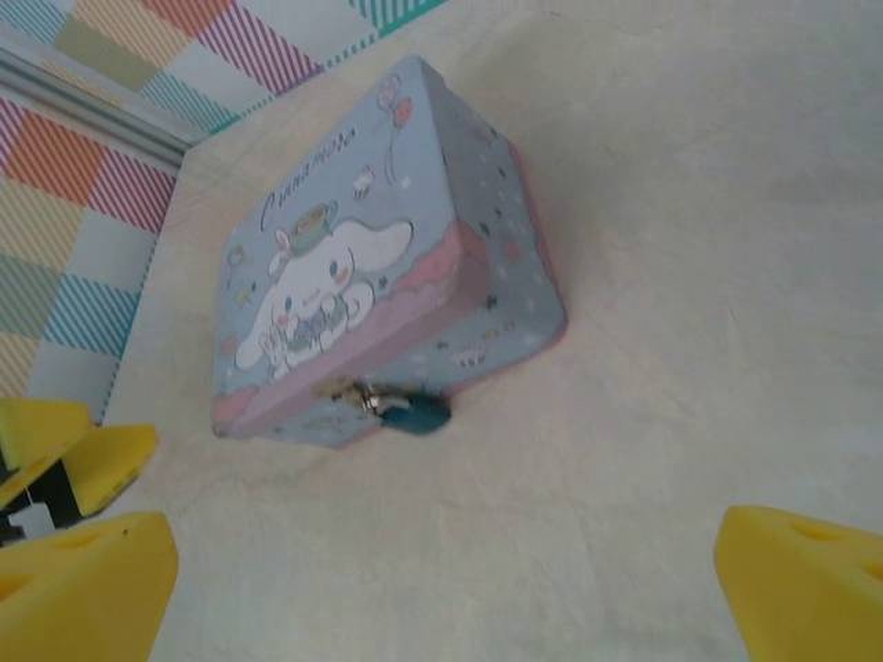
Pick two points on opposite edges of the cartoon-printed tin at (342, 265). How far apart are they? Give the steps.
Physical span ~ 18.4 cm
Edges: (216, 325), (525, 180)
Apparent span = sqrt((525 - 216)**2 + (325 - 180)**2) = 341 px
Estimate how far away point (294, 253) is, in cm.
26.4
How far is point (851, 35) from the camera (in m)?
0.189
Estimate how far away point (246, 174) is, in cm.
53.8
